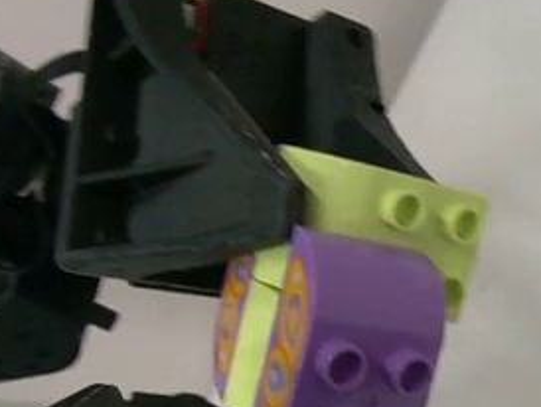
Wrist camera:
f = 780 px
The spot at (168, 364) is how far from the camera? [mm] 838
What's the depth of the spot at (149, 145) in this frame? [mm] 221
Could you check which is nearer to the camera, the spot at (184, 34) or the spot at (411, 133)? spot at (184, 34)
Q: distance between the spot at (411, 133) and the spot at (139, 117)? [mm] 460
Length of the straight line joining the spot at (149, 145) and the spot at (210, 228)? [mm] 44
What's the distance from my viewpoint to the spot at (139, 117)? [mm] 229
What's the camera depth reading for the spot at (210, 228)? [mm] 188
